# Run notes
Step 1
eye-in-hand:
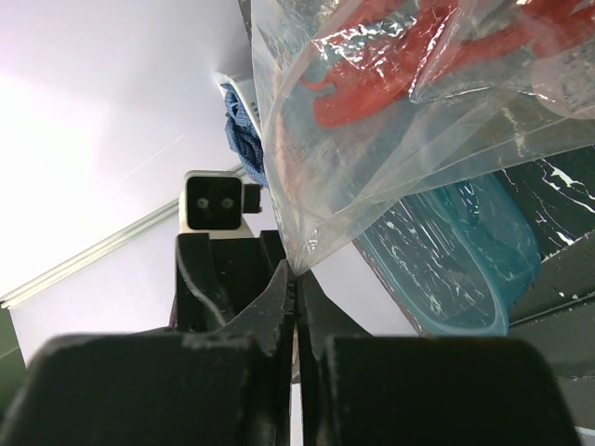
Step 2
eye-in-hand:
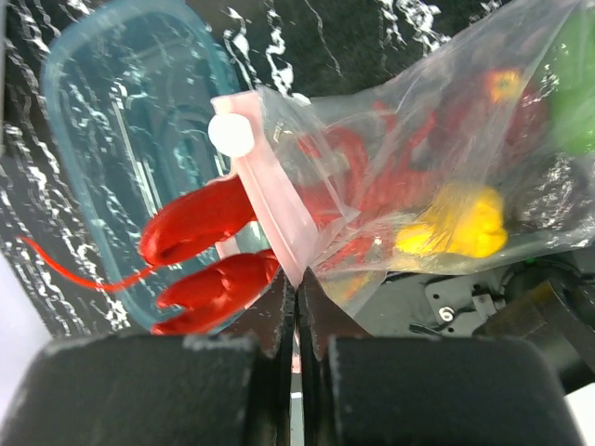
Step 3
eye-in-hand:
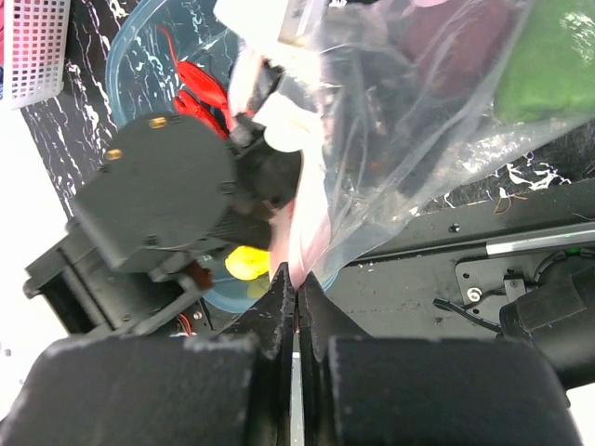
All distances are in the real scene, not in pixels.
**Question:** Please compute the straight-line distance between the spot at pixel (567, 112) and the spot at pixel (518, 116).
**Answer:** Roughly 3.4 centimeters in a straight line.

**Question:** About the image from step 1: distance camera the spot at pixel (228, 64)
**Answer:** About 83.0 centimeters.

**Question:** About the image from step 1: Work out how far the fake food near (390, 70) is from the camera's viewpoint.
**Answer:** About 22.6 centimeters.

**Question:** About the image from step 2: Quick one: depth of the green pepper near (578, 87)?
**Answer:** 27.2 centimeters.

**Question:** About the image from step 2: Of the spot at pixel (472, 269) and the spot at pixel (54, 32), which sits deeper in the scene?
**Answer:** The spot at pixel (54, 32), by depth.

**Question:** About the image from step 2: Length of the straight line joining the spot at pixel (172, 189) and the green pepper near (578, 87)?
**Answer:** It comes to 44.0 centimeters.

